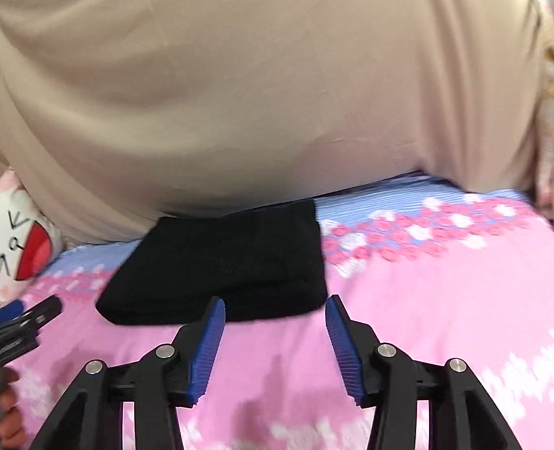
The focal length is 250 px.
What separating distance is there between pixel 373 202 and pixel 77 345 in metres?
0.442

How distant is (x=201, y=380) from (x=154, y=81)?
1.026 ft

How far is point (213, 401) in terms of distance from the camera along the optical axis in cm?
14.7

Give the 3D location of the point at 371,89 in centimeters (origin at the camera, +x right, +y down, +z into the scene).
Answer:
(11.9, -17.2, 27.0)

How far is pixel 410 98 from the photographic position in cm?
27.5

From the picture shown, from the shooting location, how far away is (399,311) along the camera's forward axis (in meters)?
0.195

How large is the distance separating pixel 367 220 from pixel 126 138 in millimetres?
358

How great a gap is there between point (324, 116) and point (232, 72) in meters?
0.127

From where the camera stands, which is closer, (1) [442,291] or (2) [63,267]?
(1) [442,291]

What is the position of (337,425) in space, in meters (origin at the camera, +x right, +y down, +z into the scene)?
(0.039, 0.126, 0.119)

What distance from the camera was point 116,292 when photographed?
0.231m

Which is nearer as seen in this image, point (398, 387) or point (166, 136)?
point (398, 387)

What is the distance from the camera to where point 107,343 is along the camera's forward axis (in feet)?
0.641

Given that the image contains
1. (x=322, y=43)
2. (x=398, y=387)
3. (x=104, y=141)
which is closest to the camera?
(x=398, y=387)

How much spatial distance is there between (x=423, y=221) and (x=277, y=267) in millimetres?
212

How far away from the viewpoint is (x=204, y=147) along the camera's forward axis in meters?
0.323

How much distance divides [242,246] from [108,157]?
272 mm

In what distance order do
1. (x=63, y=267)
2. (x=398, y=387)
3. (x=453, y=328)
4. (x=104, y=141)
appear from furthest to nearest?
(x=63, y=267), (x=104, y=141), (x=453, y=328), (x=398, y=387)

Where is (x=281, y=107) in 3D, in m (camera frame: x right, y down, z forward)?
(0.005, -0.144, 0.286)

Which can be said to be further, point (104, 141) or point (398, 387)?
point (104, 141)

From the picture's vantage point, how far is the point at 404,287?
8.55 inches

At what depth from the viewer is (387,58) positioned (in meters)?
0.236

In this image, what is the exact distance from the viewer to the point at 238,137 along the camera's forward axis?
12.39 inches
